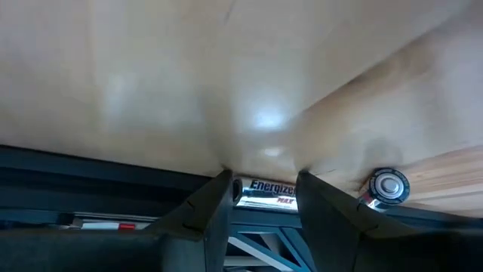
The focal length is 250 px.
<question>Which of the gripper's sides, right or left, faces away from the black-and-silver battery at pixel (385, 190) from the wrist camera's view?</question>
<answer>Left</answer>
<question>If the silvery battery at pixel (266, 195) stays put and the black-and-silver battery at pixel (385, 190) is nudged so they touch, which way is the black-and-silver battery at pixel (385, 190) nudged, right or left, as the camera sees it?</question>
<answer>Left</answer>
